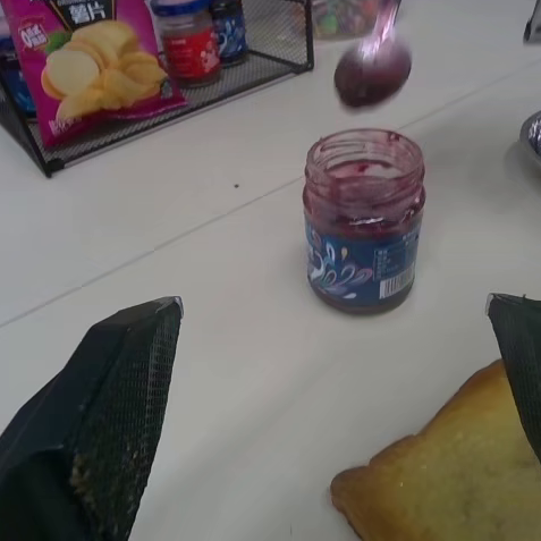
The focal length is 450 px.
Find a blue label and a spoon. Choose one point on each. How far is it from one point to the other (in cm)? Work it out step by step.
Blue label: at (361, 273), depth ~ 21.0 cm
Spoon: at (373, 69), depth ~ 19.6 cm
Offset in the image plane ~ 9.0 cm
Depth offset = 21.0 - 19.6 = 1.4 cm
Total distance = sqrt(offset in the image plane**2 + depth offset**2) = sqrt(9.0**2 + 1.4**2) = 9.1 cm
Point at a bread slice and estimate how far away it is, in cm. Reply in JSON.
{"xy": [464, 479], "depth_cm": 14.9}
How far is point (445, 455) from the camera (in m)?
0.155
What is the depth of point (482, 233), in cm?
27.0
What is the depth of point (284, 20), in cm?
52.1
